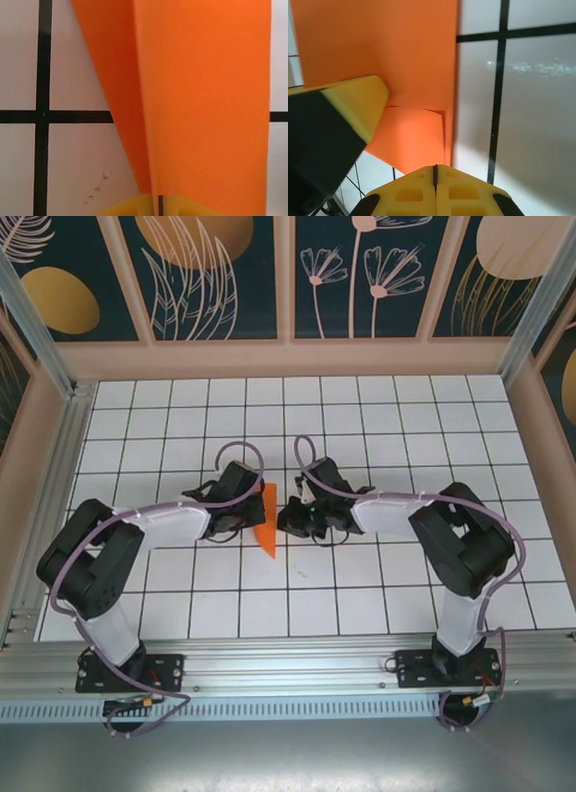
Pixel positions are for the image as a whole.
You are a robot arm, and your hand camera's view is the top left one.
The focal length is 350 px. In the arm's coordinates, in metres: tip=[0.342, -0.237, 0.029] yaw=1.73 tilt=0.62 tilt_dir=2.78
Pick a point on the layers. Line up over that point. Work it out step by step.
Layers: pixel (199, 67)
Where the gripper would land: (137, 195)
Offset right in the image ~ 0.022 m
Offset up in the image ~ 0.042 m
Image right, in the arm's axes = (cos(yaw), sin(yaw)) = (cos(1.73), sin(1.73)) = (-0.159, 0.987)
Image up, in the arm's axes = (-sin(yaw), cos(yaw)) = (-0.987, -0.159)
Move = offset right * image right + offset up * image up = 0.022 * (-0.159, 0.987) + 0.042 * (-0.987, -0.159) = (-0.045, 0.015) m
Goal = tip + move = (0.342, -0.237) + (-0.045, 0.015) = (0.297, -0.222) m
Length of the move = sqrt((-0.045)**2 + 0.015**2) = 0.047 m
Lined up before the move (within 0.02 m)? 0.047 >= 0.02, so no
